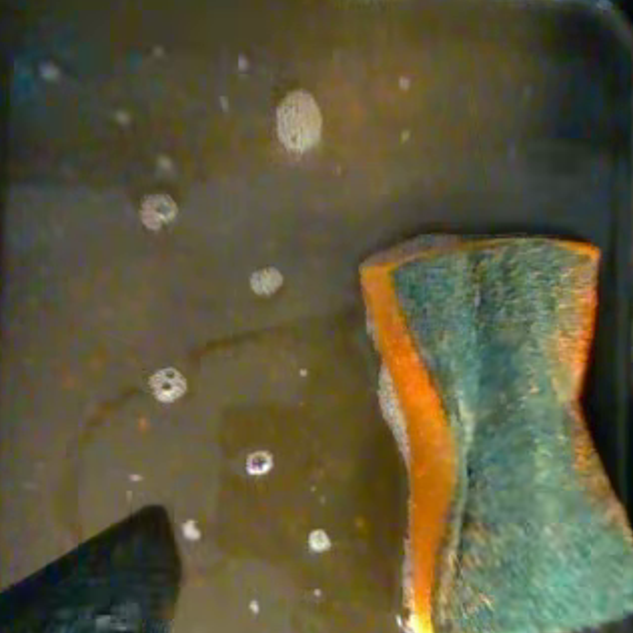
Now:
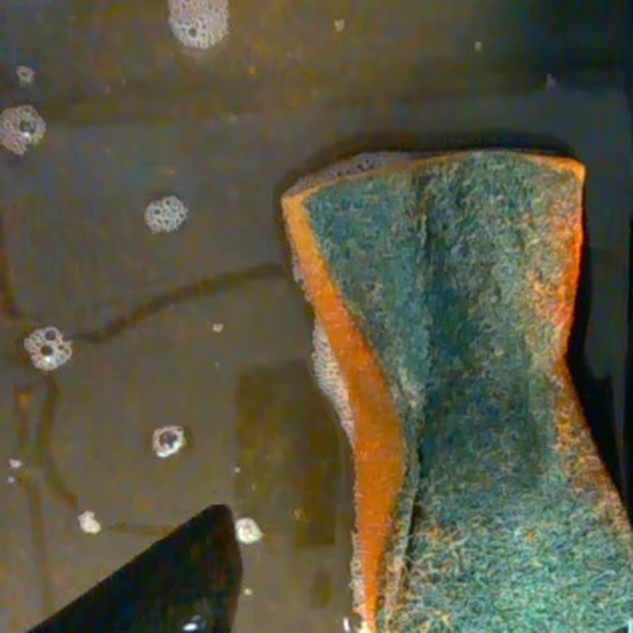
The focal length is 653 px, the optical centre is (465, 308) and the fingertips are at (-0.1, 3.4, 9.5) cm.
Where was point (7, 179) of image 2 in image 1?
[144, 248]
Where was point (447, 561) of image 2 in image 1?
[490, 555]
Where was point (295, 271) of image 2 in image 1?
[368, 325]
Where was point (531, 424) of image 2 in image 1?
[558, 446]
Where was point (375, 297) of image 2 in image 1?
[443, 346]
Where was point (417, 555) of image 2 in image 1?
[466, 550]
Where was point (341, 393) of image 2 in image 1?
[399, 423]
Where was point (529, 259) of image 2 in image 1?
[557, 319]
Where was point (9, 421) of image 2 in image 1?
[131, 442]
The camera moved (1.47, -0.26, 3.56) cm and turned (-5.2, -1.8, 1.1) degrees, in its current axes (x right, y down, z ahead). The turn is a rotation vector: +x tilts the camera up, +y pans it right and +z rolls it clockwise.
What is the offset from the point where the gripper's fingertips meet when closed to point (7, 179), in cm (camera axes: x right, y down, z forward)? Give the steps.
Same point in image 1: (144, 248)
Lens distortion: small
Without the rotation = (144, 248) rotated by (5.2, 1.8, -1.1) degrees = (164, 195)
Disparity in x = 164 − 7 = 157 px
Pixels from centre = 164 − 465 = -301 px
Depth = (focal length × move right − pixels from centre × move ahead) / disparity = (653 × 1.47 − (-301) × 3.56) / 157 = (959.91 − (-1071.56)) / 157 = 2031.47 / 157 = 12.9 cm
Right of the camera ≈ -9.2 cm
Down from the camera ≈ -2.6 cm
From the fingertips = (right, down, depth) − fingertips = (-9.2, -2.6, 12.9) − (-0.1, 3.4, 9.5) = (-9.1, -6.0, 3.4) cm
Between the fingers? no
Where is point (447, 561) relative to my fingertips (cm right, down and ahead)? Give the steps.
Same point in image 1: (490, 555)
Lens distortion: small
Without the rotation = (490, 555) rotated by (5.2, 1.8, -1.1) degrees = (514, 489)
Disparity in y = 489 − 561 = -72 px
Pixels from centre = 489 − 308 = 181 px
Depth = (focal length × move down − pixels from centre × move ahead) / disparity = (653 × (-0.26) − 181 × 3.56) / (-72) = (-169.78 − 644.36) / (-72) = -814.14 / (-72) = 11.3 cm
Right of the camera = (x − centre x) × depth / focal length = (447 − 465) × 11.3 / 653 = -0.3 cm
Down from the camera = (y − centre y) × depth / focal length = (561 − 308) × 11.3 / 653 = 4.4 cm
From the fingertips = (right, down, depth) − fingertips = (-0.3, 4.4, 11.3) − (-0.1, 3.4, 9.5) = (-0.2, 1.0, 1.8) cm
Between the fingers? maybe
